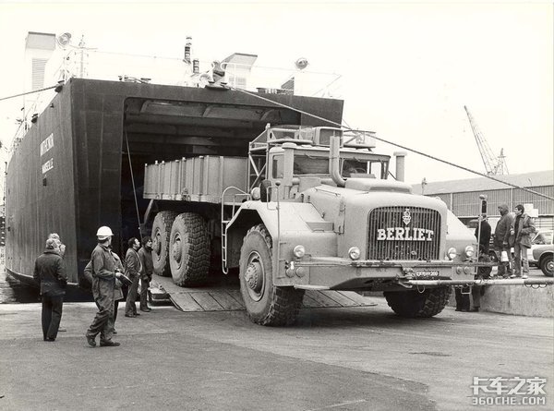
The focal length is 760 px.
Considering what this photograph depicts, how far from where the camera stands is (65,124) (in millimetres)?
17141

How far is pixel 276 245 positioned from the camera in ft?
34.3

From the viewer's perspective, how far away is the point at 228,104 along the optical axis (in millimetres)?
17359

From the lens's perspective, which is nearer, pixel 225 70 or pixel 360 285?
pixel 360 285

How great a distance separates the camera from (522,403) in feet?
19.3

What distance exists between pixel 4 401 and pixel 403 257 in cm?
607

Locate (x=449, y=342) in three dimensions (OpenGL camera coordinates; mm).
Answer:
(2099, -1666, -9312)

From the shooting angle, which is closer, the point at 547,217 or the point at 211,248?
the point at 211,248

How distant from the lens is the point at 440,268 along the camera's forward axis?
10.7 metres

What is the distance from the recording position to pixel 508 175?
4434 cm

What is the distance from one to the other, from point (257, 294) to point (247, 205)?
1354 mm

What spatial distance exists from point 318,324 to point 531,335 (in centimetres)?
308

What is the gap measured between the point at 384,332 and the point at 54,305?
4.40 meters

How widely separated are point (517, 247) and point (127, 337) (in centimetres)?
725

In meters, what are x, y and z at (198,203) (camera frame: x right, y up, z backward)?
(-1.52, 0.04, -14.90)

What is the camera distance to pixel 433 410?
5656mm

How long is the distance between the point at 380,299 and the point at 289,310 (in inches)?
192

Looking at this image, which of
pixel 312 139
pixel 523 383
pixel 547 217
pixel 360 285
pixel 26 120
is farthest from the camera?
pixel 547 217

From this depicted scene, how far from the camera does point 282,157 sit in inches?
475

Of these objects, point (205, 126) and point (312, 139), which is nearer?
point (312, 139)

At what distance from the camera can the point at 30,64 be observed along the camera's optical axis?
971 inches

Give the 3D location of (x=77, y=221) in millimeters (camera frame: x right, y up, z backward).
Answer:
(-4374, -343, -16719)

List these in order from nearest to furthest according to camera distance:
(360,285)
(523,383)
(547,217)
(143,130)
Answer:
(523,383), (360,285), (143,130), (547,217)
